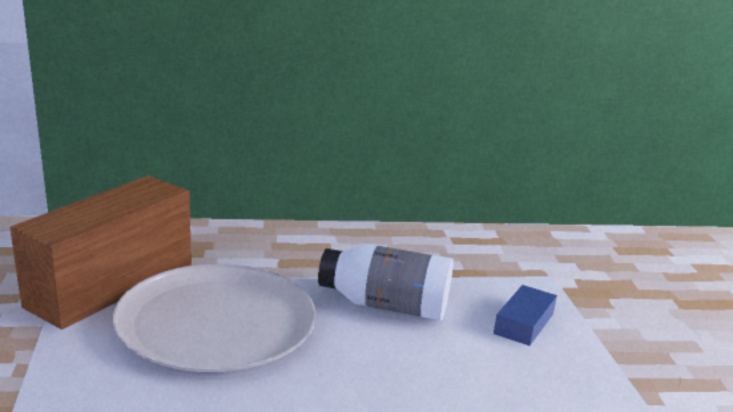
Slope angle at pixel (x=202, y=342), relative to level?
about 0°

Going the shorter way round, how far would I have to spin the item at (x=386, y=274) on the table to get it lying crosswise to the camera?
about 14°

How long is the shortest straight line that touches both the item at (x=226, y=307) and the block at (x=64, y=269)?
about 0.4 centimeters

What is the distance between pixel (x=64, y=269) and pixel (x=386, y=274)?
about 22.7 centimeters

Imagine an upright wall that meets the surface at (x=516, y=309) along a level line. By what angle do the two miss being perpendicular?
about 0°

